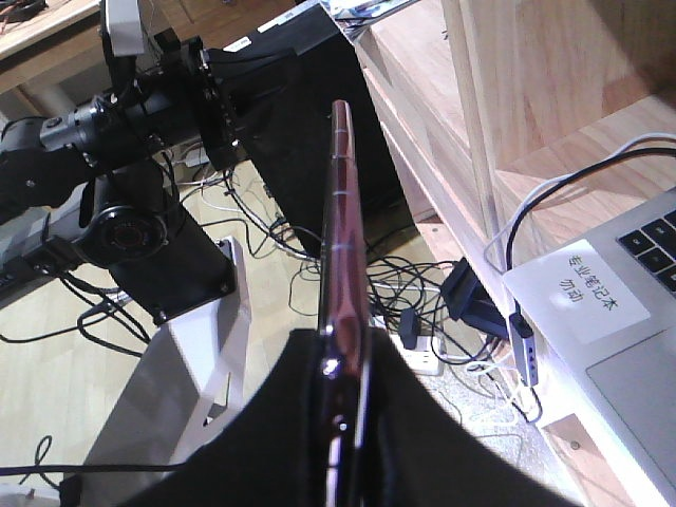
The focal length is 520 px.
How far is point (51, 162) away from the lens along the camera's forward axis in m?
0.408

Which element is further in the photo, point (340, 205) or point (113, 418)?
point (113, 418)

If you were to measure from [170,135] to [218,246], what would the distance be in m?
0.168

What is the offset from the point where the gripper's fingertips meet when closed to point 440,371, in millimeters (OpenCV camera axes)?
(240, 284, 1108)

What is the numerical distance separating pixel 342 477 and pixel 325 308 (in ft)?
0.114

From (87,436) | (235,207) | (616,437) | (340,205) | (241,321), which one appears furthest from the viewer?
(235,207)

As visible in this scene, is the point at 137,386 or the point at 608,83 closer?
the point at 608,83

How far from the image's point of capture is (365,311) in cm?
10.7

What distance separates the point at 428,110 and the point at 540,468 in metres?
0.775

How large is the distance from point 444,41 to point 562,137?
26.6 cm

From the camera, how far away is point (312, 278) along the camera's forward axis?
61.44 inches

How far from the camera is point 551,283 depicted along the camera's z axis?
402mm

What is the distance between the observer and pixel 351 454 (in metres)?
0.082

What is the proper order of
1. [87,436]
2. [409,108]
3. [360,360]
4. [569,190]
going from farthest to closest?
[87,436] > [409,108] > [569,190] > [360,360]

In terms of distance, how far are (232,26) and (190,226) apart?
141.7 cm

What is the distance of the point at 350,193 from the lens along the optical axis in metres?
0.141

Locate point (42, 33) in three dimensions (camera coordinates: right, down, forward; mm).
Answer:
(-884, -613, 1570)

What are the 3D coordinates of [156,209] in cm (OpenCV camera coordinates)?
(-15.4, -2.4, 44.3)

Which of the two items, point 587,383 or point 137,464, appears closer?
point 587,383

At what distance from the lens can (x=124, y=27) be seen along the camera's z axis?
1.167 ft

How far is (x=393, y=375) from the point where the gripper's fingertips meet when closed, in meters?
0.029

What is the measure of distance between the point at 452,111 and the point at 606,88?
16.1 centimetres

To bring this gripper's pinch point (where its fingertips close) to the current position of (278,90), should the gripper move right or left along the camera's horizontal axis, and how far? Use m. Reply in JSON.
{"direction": "left", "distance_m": 0.051}

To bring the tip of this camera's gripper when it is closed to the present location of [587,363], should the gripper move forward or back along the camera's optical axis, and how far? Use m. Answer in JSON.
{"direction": "forward", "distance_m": 0.237}

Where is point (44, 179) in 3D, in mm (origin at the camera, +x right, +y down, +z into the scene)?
(-233, -47, 416)

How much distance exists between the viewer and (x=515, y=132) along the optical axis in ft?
1.587

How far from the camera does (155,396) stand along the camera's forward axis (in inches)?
21.32
